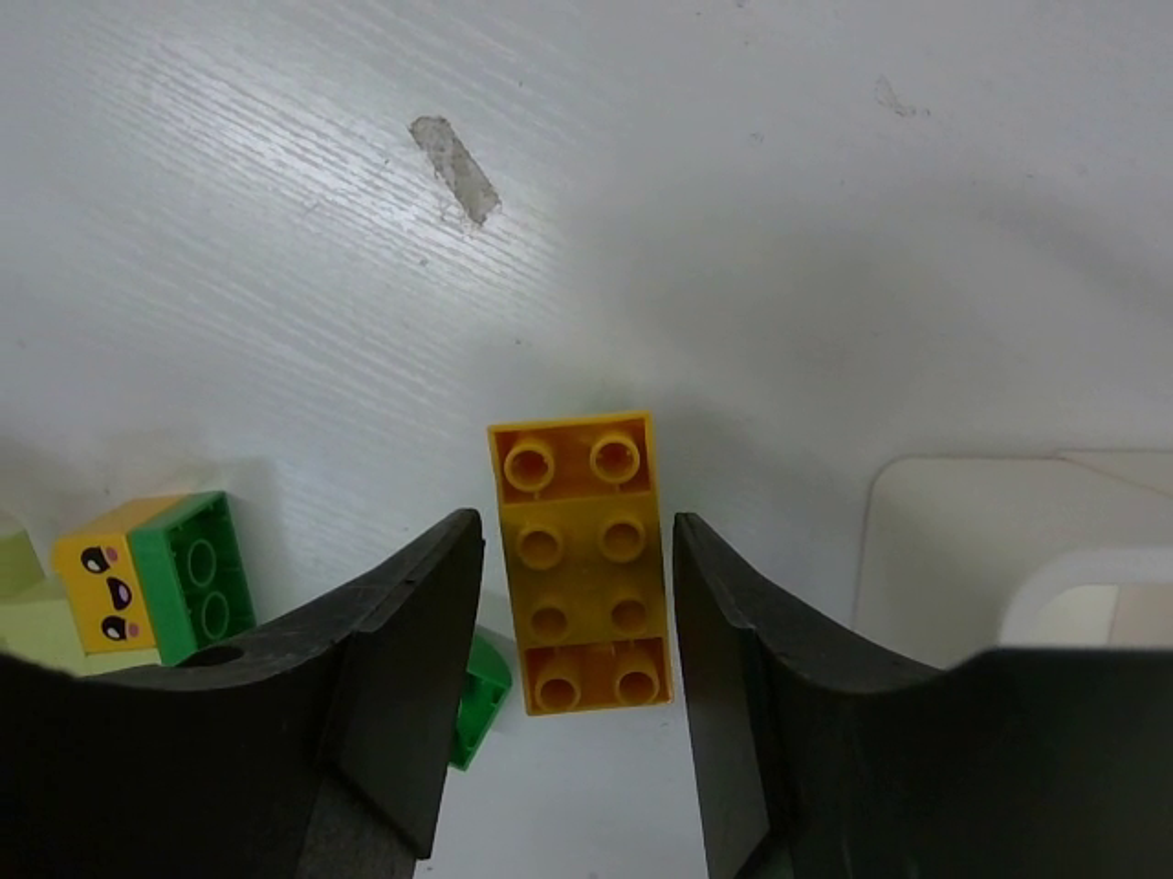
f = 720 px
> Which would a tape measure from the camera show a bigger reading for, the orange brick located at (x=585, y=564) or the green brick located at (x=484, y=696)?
the green brick
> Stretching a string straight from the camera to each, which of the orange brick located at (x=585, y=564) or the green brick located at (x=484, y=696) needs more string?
the green brick
